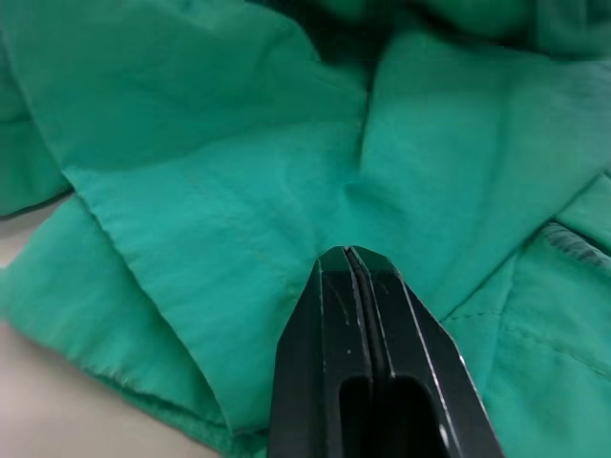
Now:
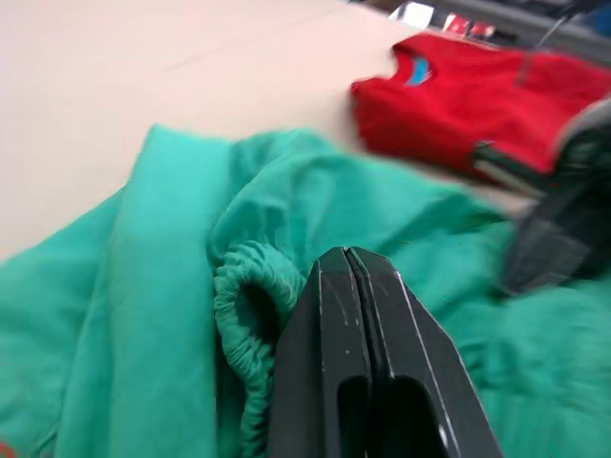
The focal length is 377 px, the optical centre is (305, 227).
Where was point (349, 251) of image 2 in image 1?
on the gripper
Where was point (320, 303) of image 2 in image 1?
on the gripper
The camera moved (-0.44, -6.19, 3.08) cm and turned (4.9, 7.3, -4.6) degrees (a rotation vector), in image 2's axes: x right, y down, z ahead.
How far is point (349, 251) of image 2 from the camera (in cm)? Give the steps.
In image 1: it moves with the camera, so can't triangulate
Estimated depth ~ 8.3 cm
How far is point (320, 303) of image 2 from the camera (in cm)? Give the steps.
In image 1: it moves with the camera, so can't triangulate
Estimated depth ~ 6.6 cm
